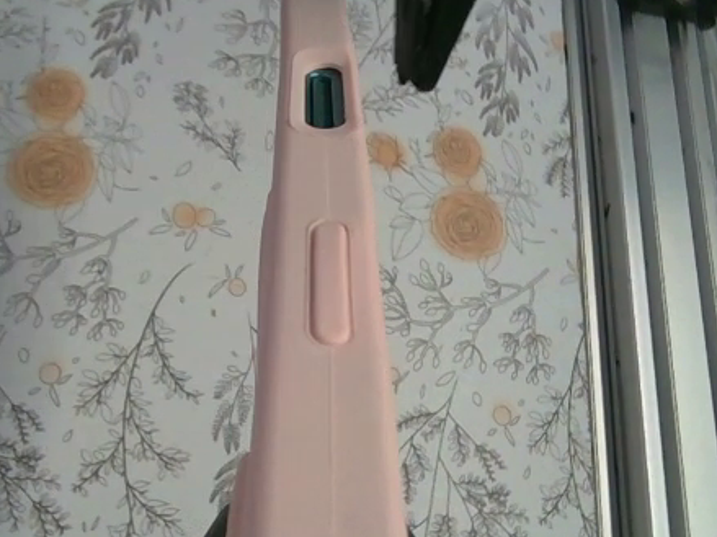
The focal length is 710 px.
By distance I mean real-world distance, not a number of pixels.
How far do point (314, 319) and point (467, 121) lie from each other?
332 millimetres

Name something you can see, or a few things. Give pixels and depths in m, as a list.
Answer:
- aluminium rail (663,307): 0.372 m
- side cut-out (322,100): 0.101 m
- pale pink phone case (322,390): 0.063 m

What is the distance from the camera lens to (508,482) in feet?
1.061

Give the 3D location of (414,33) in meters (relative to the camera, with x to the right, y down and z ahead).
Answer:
(0.010, -0.045, 0.138)

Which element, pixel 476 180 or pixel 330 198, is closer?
pixel 330 198

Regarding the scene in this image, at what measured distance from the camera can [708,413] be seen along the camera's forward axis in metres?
0.358

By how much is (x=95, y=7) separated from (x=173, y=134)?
0.082 meters

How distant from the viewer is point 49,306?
29.8 centimetres

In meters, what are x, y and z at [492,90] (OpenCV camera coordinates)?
(0.072, -0.097, 0.396)

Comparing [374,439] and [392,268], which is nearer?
[374,439]

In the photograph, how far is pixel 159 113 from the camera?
342mm

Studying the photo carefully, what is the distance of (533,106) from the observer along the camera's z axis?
1.308 feet

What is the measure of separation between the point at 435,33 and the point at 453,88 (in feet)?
0.865

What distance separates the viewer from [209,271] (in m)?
0.321

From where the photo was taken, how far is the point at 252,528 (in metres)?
0.056

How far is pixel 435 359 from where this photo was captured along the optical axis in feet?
1.098

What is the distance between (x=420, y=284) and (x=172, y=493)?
0.491ft
